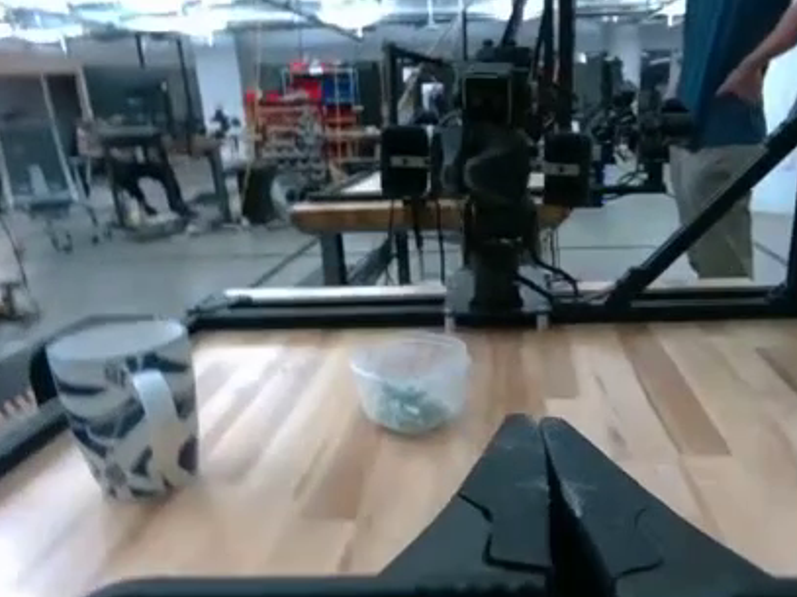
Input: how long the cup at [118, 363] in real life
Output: 13 cm
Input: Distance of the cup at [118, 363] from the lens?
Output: 39 cm
